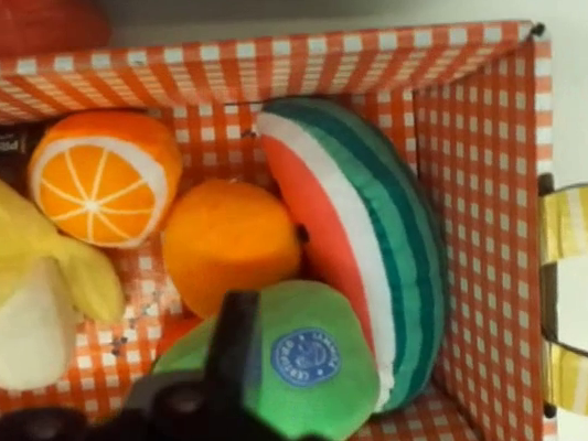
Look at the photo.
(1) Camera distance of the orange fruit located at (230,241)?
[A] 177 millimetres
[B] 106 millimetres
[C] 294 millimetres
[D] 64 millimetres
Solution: C
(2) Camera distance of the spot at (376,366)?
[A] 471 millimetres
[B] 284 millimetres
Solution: B
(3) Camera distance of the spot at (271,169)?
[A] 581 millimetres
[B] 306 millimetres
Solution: B
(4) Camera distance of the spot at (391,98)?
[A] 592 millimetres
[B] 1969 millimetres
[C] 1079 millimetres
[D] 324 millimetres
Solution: D
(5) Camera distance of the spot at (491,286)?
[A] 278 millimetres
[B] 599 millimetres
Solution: A
